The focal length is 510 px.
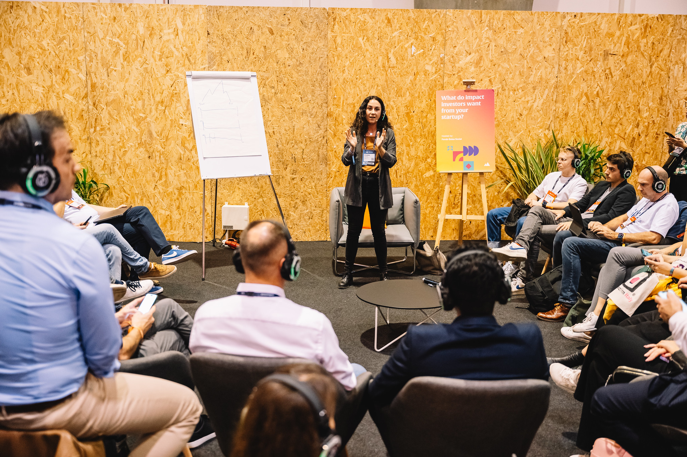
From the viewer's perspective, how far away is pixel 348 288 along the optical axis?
14.5 ft

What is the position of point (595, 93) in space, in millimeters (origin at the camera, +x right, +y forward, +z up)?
(2968, 5996, 1597)

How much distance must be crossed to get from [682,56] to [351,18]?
3.89 meters

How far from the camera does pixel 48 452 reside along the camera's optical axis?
4.50 ft

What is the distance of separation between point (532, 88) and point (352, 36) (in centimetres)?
219

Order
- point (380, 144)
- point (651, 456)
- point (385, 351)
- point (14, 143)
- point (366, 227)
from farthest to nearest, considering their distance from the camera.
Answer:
point (366, 227)
point (380, 144)
point (385, 351)
point (651, 456)
point (14, 143)

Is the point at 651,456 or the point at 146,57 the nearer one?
the point at 651,456

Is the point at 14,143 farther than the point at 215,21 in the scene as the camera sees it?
No

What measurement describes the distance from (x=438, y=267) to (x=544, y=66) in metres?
2.88

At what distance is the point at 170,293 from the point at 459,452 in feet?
10.8

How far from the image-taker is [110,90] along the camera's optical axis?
225 inches

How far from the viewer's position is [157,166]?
19.3 feet

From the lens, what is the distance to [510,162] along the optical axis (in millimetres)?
6016

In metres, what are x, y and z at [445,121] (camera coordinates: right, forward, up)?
(1.09, 5.47, 1.15)

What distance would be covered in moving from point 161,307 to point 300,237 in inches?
158

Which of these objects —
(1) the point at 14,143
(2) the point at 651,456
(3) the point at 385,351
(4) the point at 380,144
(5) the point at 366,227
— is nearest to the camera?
(1) the point at 14,143

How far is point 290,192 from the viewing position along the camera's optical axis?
19.8ft

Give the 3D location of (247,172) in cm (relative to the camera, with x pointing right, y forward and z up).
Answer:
(-92, 486, 54)

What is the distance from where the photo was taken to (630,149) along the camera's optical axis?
241 inches

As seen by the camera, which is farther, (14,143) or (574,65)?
(574,65)

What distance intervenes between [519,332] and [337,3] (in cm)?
612

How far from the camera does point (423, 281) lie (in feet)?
11.4

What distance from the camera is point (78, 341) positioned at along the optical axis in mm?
1444
